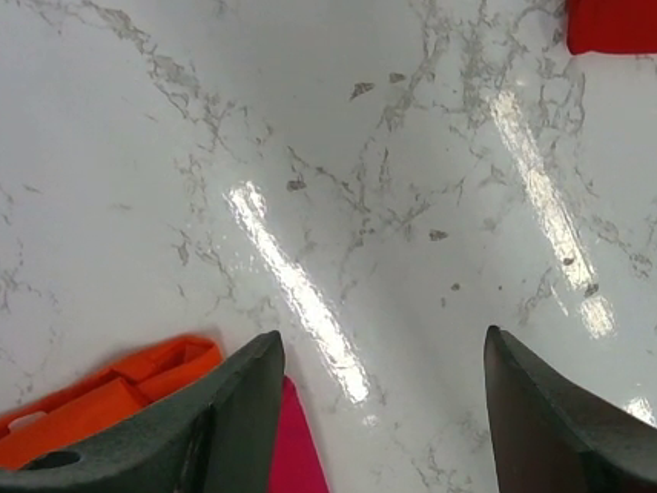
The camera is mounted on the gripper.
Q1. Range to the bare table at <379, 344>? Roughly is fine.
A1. 36 cm

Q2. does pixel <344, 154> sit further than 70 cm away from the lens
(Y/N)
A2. N

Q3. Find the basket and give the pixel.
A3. not visible

